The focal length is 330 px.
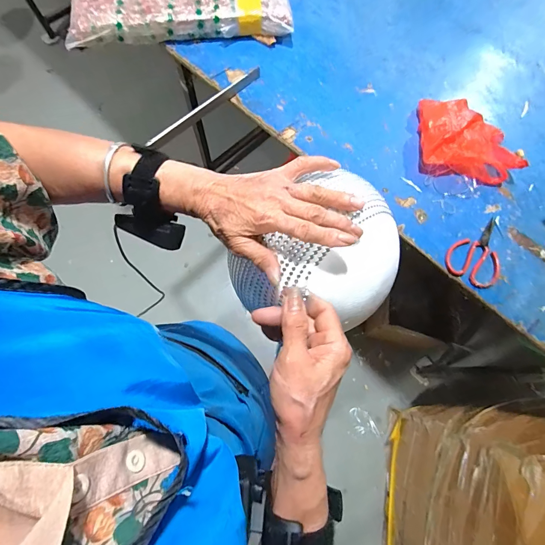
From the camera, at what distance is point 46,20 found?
178.7cm

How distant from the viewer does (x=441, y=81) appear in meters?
0.82

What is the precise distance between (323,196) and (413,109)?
0.66 meters

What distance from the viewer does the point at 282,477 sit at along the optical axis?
9.71 inches

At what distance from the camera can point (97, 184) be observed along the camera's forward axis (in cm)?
30.6

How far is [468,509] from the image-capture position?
69.6 cm

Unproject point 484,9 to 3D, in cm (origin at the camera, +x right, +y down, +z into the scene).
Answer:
(59.9, -74.3, 92.0)

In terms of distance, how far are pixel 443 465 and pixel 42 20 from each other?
8.688ft

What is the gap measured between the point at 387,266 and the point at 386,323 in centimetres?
84.0

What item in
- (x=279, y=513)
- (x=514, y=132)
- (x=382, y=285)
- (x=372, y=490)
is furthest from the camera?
(x=372, y=490)

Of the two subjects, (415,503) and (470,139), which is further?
(415,503)

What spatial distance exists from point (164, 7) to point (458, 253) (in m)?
0.87

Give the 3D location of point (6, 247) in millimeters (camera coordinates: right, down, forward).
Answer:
(-196, -19, 240)

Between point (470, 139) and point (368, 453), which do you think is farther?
point (368, 453)

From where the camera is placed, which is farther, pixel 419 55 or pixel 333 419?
pixel 333 419

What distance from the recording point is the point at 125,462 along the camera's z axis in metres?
0.20

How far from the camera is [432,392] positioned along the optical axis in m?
1.22

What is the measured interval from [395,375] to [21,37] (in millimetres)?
2644

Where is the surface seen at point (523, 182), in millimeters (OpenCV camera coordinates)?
(547, -196, 710)

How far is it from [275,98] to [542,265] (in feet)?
2.21

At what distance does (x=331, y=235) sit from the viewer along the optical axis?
26.8 cm

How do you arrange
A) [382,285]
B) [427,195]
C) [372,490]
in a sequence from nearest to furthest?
[382,285] → [427,195] → [372,490]

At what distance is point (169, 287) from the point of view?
4.723 ft
